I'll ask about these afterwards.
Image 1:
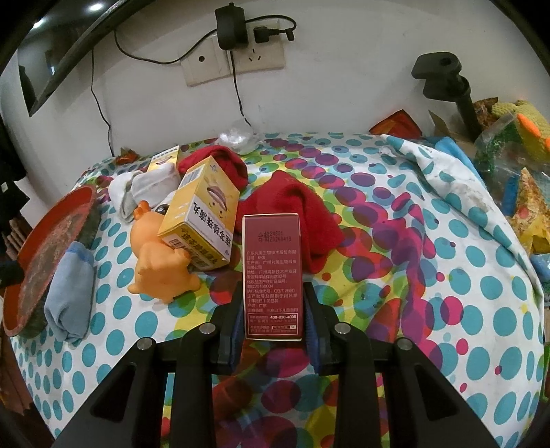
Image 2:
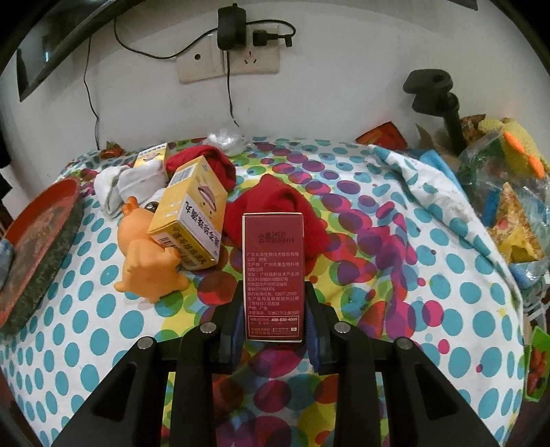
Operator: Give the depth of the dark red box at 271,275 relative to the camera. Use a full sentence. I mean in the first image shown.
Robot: In camera coordinates, the dark red box at 271,275 has a depth of 3.8 inches.
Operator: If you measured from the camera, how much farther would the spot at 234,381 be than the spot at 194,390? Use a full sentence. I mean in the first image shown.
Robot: The camera's distance to the spot at 234,381 is greater than its distance to the spot at 194,390 by 2.2 inches.
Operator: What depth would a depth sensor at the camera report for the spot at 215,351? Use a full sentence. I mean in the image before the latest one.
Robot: Measured from the camera, the spot at 215,351 is 2.7 inches away.
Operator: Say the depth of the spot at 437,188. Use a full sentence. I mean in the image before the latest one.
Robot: The spot at 437,188 lies at roughly 7.0 inches from the camera.
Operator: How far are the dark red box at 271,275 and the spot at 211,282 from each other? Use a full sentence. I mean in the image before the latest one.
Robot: distance from the dark red box at 271,275 to the spot at 211,282 is roughly 3.1 inches
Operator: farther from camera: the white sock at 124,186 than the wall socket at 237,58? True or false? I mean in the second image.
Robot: False
